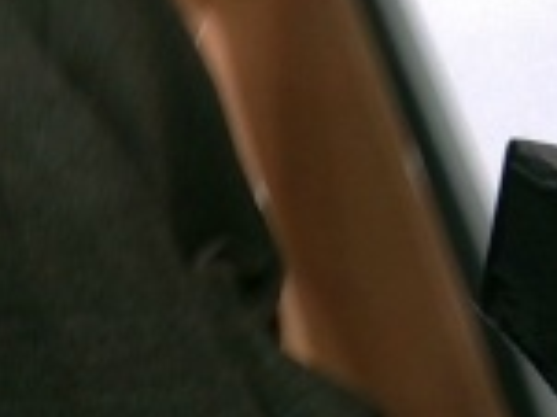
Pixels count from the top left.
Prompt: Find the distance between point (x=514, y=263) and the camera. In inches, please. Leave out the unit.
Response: 3.9

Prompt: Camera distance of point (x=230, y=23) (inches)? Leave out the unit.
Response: 9.4

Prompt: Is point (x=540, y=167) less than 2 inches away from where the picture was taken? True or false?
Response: false

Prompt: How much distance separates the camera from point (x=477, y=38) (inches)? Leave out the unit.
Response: 11.0

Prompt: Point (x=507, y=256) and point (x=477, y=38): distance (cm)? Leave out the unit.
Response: 19.3

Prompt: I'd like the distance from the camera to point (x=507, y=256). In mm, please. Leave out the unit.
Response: 101

